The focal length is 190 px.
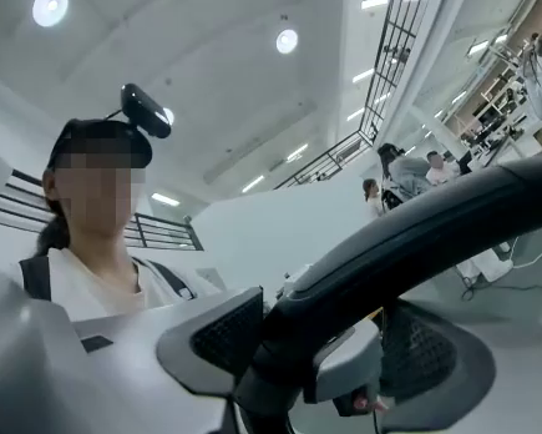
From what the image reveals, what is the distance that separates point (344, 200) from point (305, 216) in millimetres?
986

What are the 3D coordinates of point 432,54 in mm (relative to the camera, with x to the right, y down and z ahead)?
(2622, -2858, 1776)

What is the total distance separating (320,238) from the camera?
406.8 centimetres

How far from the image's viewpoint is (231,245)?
4699 mm

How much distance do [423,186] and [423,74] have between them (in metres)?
3.133

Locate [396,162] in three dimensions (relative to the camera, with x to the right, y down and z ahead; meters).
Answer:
(1.088, -0.476, 1.365)

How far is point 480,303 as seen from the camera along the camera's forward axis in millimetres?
871

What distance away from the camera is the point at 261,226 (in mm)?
4568

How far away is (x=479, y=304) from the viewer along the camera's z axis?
877 mm

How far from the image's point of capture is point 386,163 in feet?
4.975

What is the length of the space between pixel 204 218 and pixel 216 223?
407mm

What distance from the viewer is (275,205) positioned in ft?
15.085

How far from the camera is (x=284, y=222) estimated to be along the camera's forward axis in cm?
440.9
